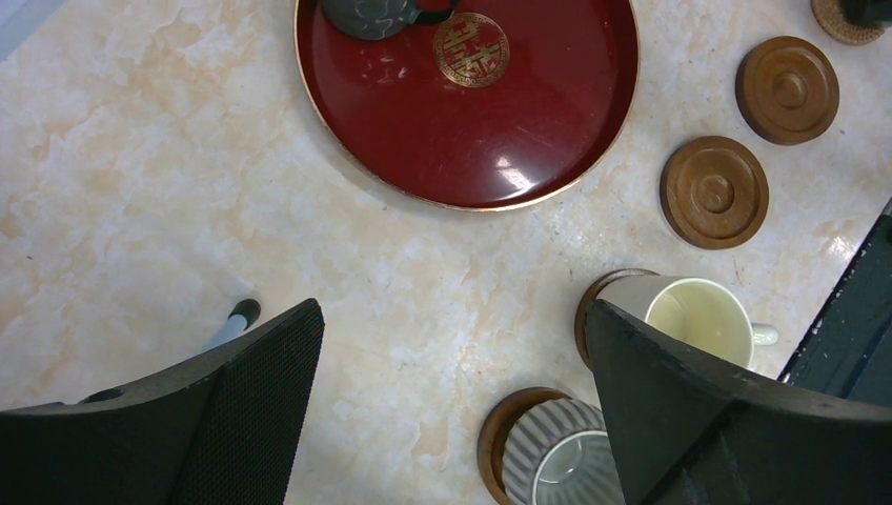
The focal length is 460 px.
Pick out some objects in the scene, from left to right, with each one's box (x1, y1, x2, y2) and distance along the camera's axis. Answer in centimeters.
1. red round tray: [296, 0, 638, 210]; 41.0 cm
2. round wooden coaster: [477, 387, 570, 505]; 38.3 cm
3. gray striped cup: [502, 399, 625, 505]; 38.2 cm
4. white mug: [596, 275, 778, 368]; 37.1 cm
5. round wooden coaster: [660, 137, 769, 249]; 43.6 cm
6. round wooden coaster: [736, 36, 839, 145]; 45.5 cm

